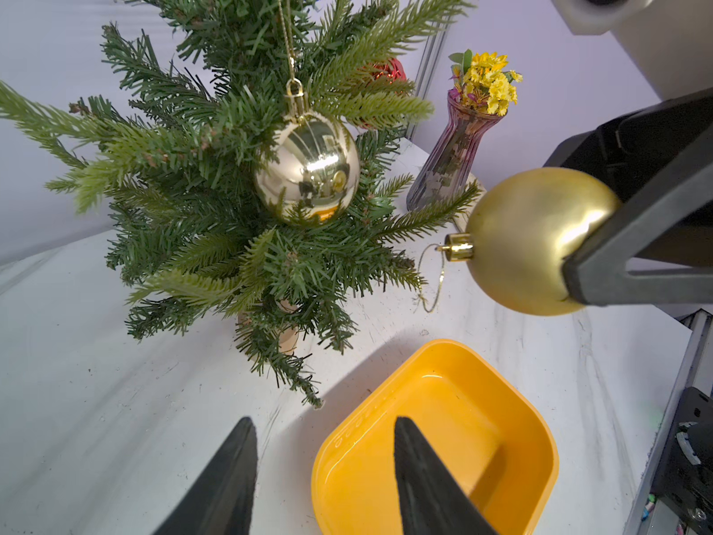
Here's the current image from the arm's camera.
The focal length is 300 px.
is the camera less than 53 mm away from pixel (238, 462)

no

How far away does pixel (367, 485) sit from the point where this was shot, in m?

roughly 0.326 m

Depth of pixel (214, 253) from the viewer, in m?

roughly 0.244 m

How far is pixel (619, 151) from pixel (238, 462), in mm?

roughly 216 mm

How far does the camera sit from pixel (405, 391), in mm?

roughly 393 mm

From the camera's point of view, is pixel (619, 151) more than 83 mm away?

yes

